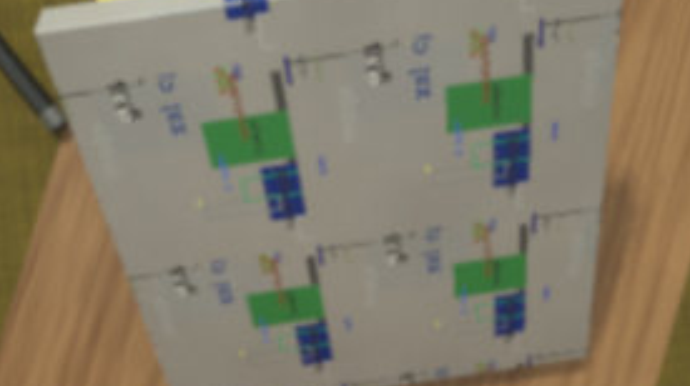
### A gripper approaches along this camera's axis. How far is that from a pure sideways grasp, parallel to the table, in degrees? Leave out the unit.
89

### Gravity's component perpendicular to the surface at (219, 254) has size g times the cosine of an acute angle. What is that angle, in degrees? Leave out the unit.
39

